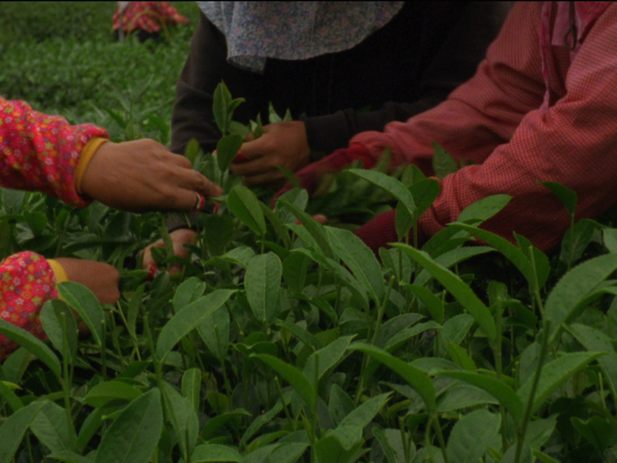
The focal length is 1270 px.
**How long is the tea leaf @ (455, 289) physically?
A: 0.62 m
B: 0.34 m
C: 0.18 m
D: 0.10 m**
D

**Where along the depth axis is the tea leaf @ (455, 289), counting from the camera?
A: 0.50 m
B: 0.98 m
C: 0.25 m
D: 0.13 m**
B

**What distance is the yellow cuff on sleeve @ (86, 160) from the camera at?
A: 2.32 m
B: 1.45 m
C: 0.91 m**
B

